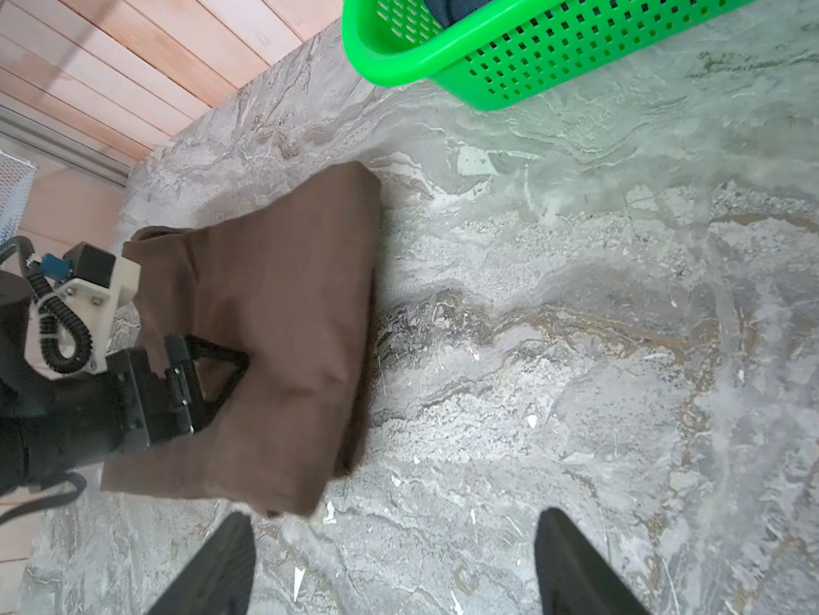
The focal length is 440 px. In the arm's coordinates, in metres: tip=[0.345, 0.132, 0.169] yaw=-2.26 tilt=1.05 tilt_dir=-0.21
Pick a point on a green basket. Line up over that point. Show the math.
Green basket: at (541, 49)
Going straight down, the gripper lands at: (596, 507)
Error right in the image ≈ 0.026 m, after correcting for the viewing angle (in raw pixels, the point is left of the landing spot)
Error up in the image ≈ 0.206 m
Image right, in the arm's axes = (cos(yaw), sin(yaw)) = (cos(-2.26), sin(-2.26)) = (-0.636, -0.772)
Image up, in the arm's axes = (-sin(yaw), cos(yaw)) = (0.772, -0.636)
Move = error right * image right + error up * image up = 0.026 * (-0.636, -0.772) + 0.206 * (0.772, -0.636) = (0.142, -0.151) m
New position = tip + move = (0.345, 0.132) + (0.142, -0.151) = (0.487, -0.019) m
Length of the move = sqrt(0.142^2 + (-0.151)^2) = 0.207 m
Lined up already (within 0.02 m)? 0.207 >= 0.02, so no
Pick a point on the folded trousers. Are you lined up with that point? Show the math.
Folded trousers: at (280, 317)
Going straight down, the gripper lands at: (596, 507)
Error right in the image ≈ -0.197 m
Error up in the image ≈ 0.121 m
Image right, in the arm's axes = (cos(yaw), sin(yaw)) = (cos(-2.26), sin(-2.26)) = (-0.636, -0.772)
Image up, in the arm's axes = (-sin(yaw), cos(yaw)) = (0.772, -0.636)
Move = error right * image right + error up * image up = -0.197 * (-0.636, -0.772) + 0.121 * (0.772, -0.636) = (0.219, 0.075) m
New position = tip + move = (0.345, 0.132) + (0.219, 0.075) = (0.564, 0.207) m
Length of the move = sqrt(0.219^2 + 0.075^2) = 0.231 m
Lined up (within 0.02 m)? 0.231 >= 0.02, so no
